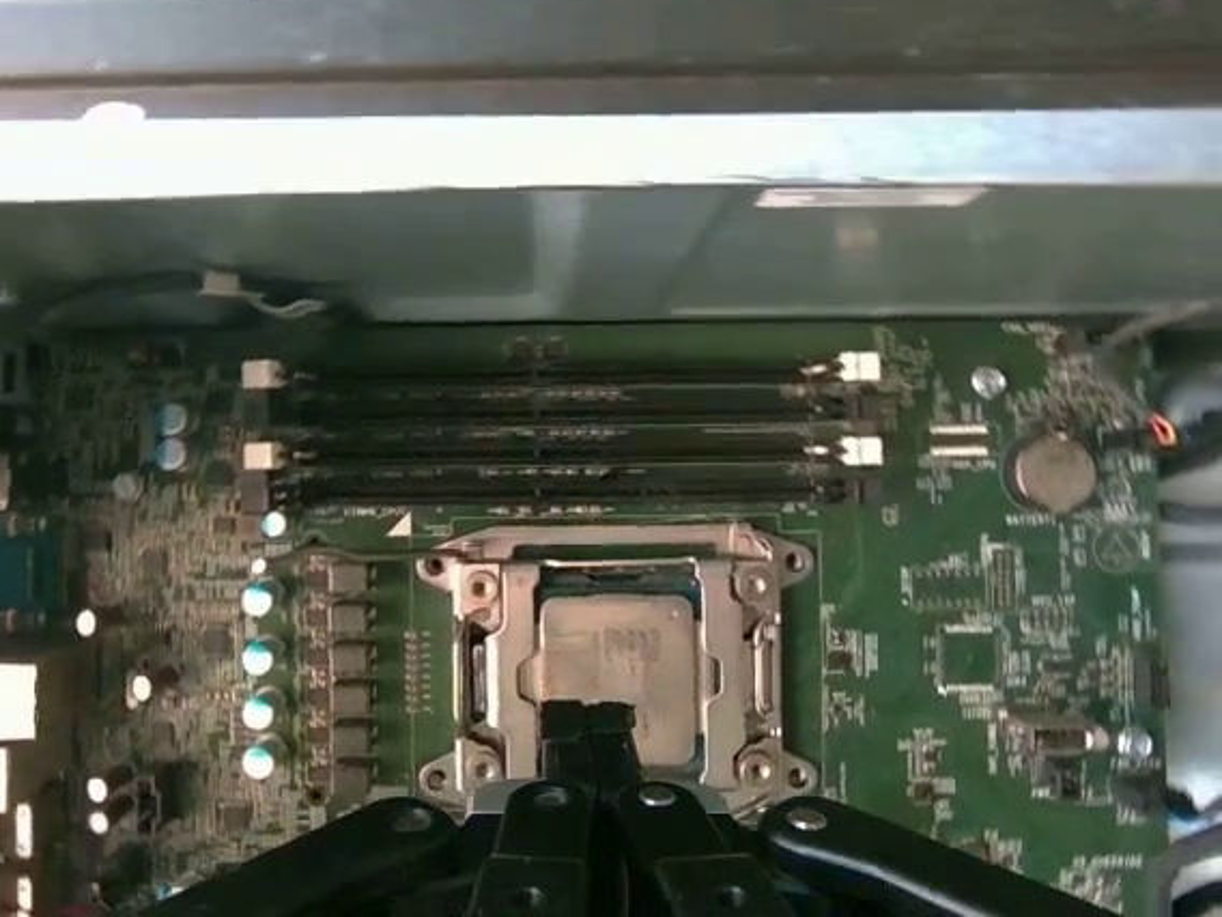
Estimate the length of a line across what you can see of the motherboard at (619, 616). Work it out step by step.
Real size ~ 29.0 cm
Edges: (50, 616), (1156, 616)
Apparent size = 1156 - 50 = 1106 px
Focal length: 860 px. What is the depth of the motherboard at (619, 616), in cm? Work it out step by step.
Depth = focal length * real size / apparent size = 860 * 29.0 / 1106 = 22.5 cm
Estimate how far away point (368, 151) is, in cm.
7.7
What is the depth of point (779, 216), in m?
0.129
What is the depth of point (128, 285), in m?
0.171
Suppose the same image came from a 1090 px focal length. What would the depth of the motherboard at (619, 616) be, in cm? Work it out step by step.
Depth = focal length * real size / apparent size = 1090 * 29.0 / 1106 = 28.6 cm
